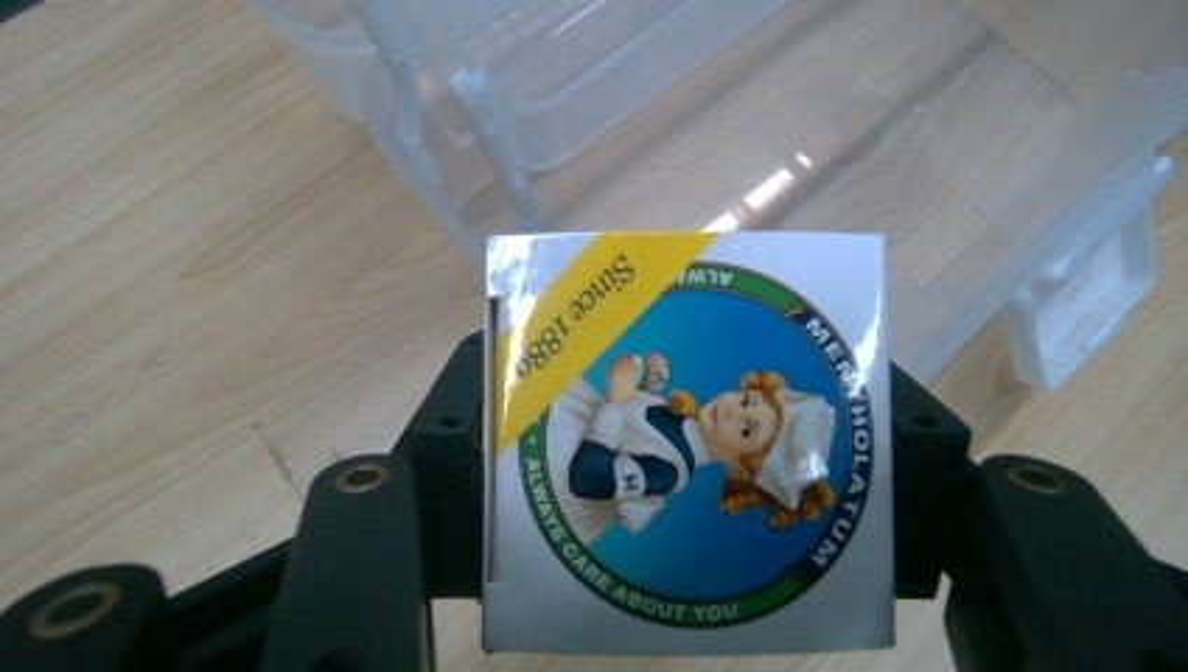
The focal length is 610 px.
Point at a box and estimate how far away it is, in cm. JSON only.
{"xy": [687, 427], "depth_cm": 7.1}
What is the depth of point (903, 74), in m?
0.317
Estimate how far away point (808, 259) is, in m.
0.074
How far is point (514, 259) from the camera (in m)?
0.075
